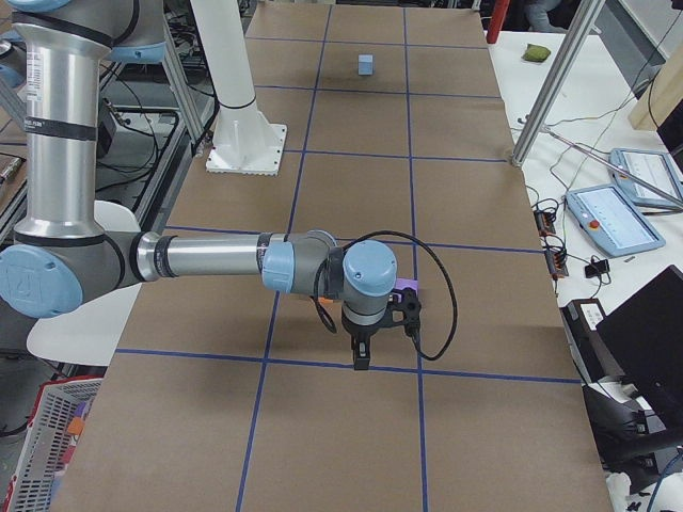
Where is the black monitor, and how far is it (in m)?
(634, 419), 0.987 m
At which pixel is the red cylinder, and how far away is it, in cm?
(497, 17), 202.5 cm
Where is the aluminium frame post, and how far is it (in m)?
(583, 19), 1.017 m
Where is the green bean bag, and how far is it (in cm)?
(535, 52), 201.8 cm
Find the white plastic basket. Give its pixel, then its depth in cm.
(47, 438), 156.6 cm
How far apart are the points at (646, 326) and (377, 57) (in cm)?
155.3
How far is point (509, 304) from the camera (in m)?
1.115
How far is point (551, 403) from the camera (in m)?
0.959
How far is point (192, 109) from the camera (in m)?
1.343
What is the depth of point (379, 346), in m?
1.044
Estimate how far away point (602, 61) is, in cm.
205.3
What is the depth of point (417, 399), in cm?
96.3
